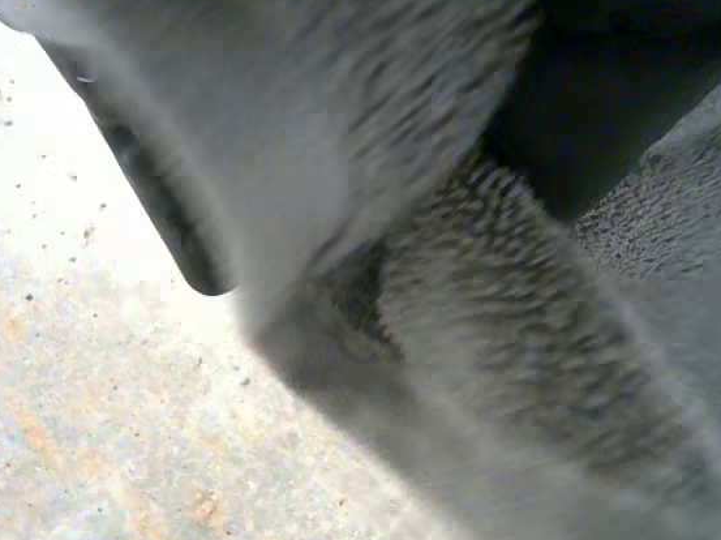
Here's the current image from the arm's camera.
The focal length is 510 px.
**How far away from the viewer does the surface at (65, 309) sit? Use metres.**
0.609 metres

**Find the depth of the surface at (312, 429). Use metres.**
0.574 metres

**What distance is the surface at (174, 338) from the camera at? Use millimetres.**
603 millimetres

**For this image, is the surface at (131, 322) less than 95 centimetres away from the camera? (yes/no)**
yes

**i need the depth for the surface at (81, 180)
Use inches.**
26.5 inches

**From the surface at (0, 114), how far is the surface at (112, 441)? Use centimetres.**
49.2 centimetres

